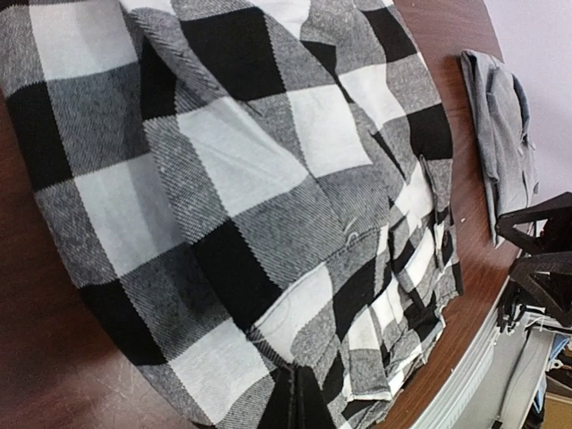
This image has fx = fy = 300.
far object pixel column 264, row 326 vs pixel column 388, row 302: Pixel column 388, row 302.
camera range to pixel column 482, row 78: 26.6cm.
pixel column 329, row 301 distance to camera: 11.8cm.
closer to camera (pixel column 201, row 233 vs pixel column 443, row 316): Pixel column 201, row 233.
